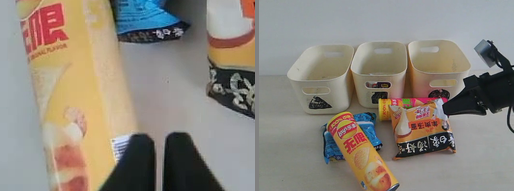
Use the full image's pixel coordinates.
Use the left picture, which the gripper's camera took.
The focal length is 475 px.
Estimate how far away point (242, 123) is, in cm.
30.0
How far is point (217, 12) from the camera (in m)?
0.26
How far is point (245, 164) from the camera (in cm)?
29.2
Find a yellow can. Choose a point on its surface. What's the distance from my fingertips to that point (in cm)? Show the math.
Where the fingertips would meet: at (158, 166), depth ~ 12.0 cm
Yellow can: at (71, 61), depth ~ 30.5 cm
Ahead = object depth - fingertip depth = 30.5 - 12.0 = 18.5 cm
Right of the fingertips ~ -5.7 cm
Down from the fingertips ~ -1.9 cm
Straight-line distance = sqrt(ahead**2 + right**2 + down**2) = sqrt(18.5**2 + (-5.7)**2 + (-1.9)**2) = 19.5 cm
